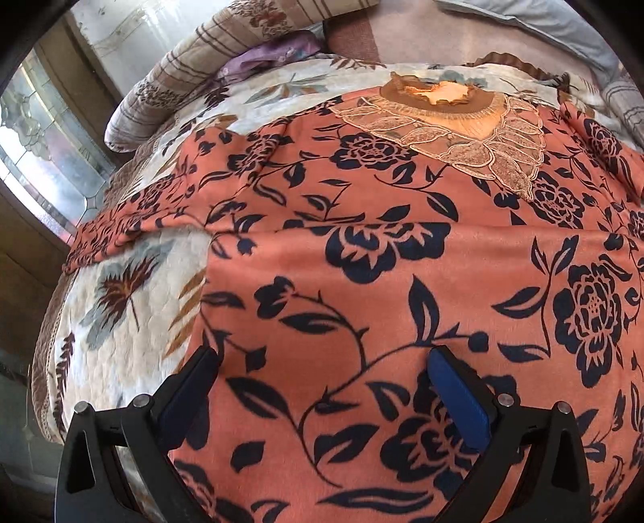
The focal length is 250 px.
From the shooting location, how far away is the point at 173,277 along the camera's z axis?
0.177 m

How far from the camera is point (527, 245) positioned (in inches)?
3.93

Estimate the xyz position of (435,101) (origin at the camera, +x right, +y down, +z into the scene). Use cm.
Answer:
(13.7, -20.9, 21.6)

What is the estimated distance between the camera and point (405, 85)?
0.235m

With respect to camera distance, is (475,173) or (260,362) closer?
(260,362)

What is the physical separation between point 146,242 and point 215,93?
0.414 m

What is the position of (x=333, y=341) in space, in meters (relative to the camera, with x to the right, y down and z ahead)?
(0.006, 0.031, 0.114)

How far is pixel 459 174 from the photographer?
0.533ft

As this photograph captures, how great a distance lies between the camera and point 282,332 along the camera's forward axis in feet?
0.399

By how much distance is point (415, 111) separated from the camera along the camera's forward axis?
217 millimetres

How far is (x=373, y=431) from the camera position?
9.2 centimetres

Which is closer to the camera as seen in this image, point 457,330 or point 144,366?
point 457,330

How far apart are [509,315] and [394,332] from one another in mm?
61

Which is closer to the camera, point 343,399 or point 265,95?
point 343,399

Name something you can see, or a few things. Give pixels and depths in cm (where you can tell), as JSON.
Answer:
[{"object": "leaded glass window", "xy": [44, 153]}, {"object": "cream leaf-print blanket", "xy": [120, 306], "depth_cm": 17.9}]

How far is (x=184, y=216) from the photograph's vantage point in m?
0.170

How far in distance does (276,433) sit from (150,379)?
10.6 centimetres

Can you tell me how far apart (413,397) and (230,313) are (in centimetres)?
10.5
